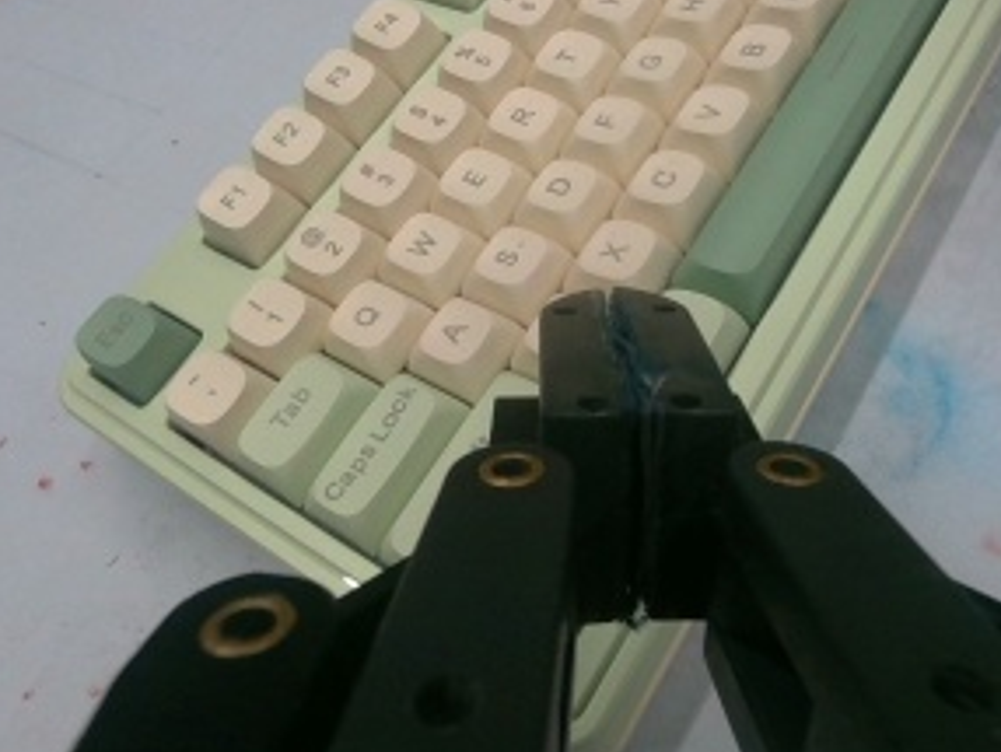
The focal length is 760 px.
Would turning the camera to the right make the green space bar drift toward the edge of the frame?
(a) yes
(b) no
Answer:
b
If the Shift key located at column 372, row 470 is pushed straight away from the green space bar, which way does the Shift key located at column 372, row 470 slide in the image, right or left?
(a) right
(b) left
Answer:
b
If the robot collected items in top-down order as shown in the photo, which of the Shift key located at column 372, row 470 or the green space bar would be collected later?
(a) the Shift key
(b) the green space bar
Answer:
a
